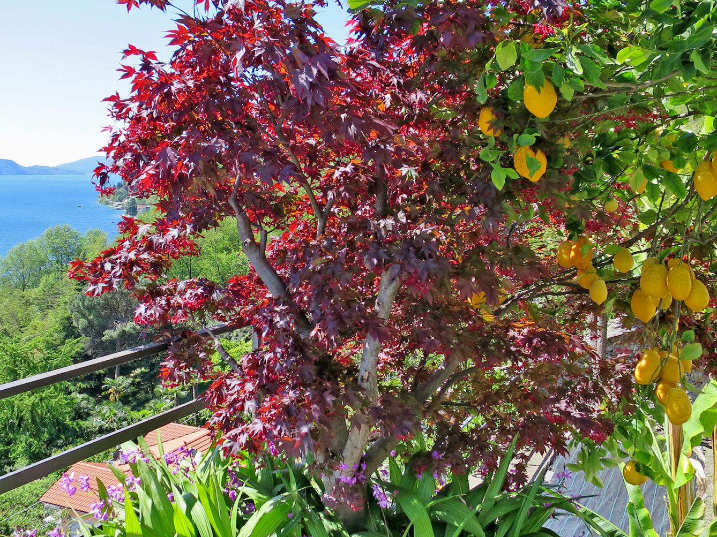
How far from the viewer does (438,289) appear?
206cm

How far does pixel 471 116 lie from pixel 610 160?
43 cm

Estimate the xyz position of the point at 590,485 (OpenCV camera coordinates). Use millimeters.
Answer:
(2346, 2201, 6598)

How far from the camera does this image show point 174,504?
2322 millimetres

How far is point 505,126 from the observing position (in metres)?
1.84

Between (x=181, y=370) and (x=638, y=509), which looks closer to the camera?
(x=181, y=370)

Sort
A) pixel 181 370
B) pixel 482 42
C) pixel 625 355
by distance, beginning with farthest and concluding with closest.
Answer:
pixel 625 355
pixel 181 370
pixel 482 42

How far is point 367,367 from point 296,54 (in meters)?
1.19

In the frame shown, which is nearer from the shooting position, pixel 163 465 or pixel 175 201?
pixel 175 201

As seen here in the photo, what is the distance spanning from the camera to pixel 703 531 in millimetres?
3064

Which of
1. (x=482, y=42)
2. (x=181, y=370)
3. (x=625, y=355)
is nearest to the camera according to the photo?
(x=482, y=42)

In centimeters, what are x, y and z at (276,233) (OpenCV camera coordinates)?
(-39, -17, 297)

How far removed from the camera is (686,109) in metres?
1.72

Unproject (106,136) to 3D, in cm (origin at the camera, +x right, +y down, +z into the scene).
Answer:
(-95, -50, 234)

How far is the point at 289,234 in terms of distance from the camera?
2.75 meters

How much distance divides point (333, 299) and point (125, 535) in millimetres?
1168

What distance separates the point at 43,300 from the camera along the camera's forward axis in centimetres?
5323

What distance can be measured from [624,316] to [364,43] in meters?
1.36

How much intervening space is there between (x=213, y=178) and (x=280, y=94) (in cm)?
32

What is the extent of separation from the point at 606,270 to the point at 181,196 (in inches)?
58.8

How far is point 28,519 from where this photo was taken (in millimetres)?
31866

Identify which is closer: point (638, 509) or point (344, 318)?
point (344, 318)

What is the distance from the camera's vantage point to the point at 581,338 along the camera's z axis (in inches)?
116
